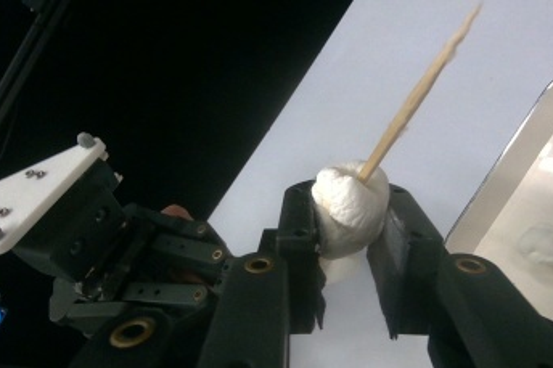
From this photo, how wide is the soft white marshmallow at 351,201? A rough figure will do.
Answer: 18 mm
